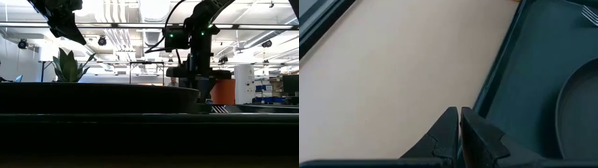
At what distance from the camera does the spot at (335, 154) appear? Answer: around 27.7 centimetres
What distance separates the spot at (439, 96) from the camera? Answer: around 31.6 centimetres
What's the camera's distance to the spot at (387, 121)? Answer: around 29.9 centimetres
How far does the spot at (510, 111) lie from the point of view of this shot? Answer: around 30.4 centimetres
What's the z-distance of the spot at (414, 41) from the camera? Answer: around 36.4 centimetres
